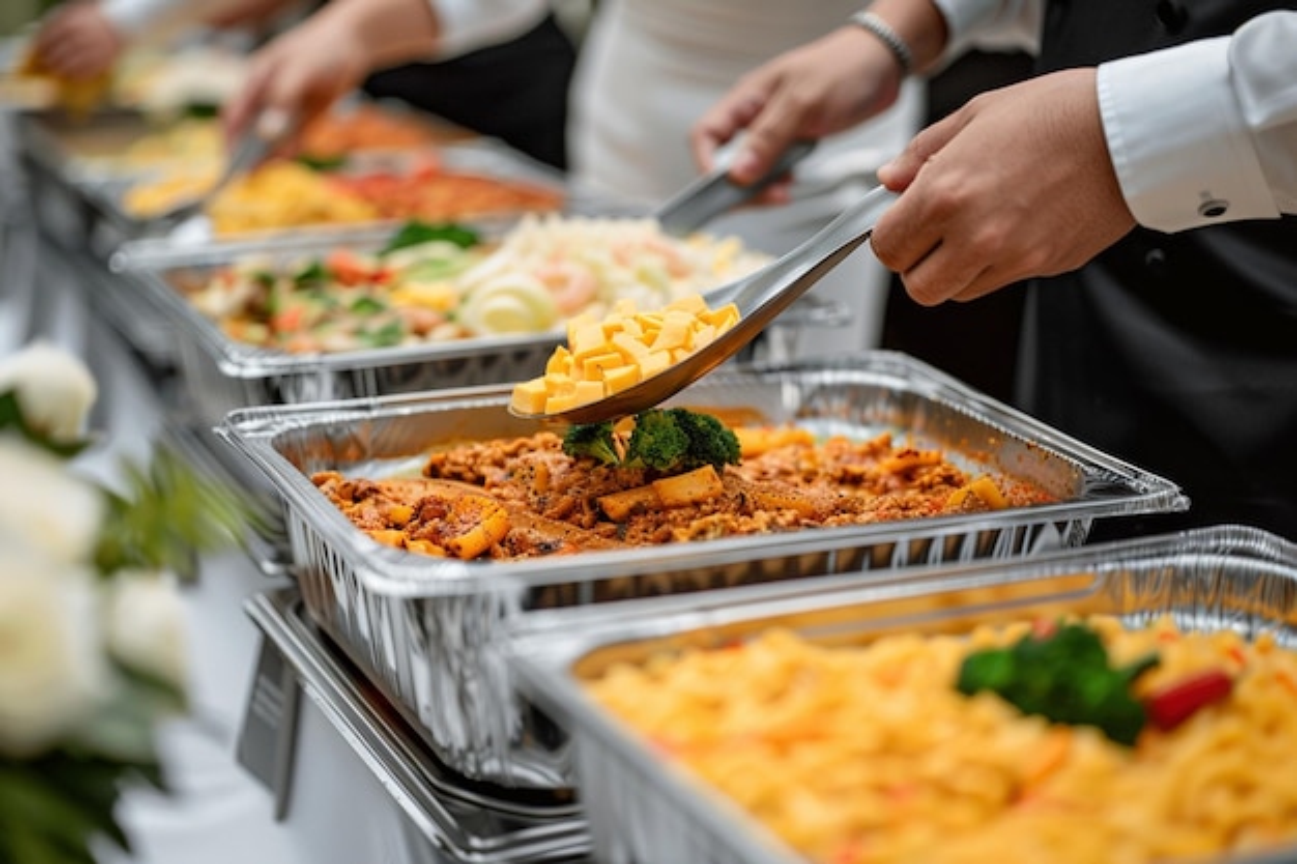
Is the distance from the camera to the meat sauce pasta at 655,508 smaller than the distance from the camera to the green vegetable garnish at 1061,680?
1. Yes 2. No

2. No

Is the distance from the camera to the shirt cuff at 1182,139 smaller than the distance from the camera to the spot at pixel 765,117?
1. No 2. Yes

2. Yes

Is the distance from the camera to the spot at pixel 889,539 smaller than the distance from the camera to the spot at pixel 1295,479?
1. No 2. Yes

2. Yes

How far is the metal spoon at 751,307 from me, looking through this camera?
1. 80.6 in 2. 48.4 in

2. 48.4 in

I'd like the distance from the camera to the spot at pixel 531,539.
1. 189.4 in 2. 118.1 in 3. 73.6 in 4. 45.9 in

4. 45.9 in

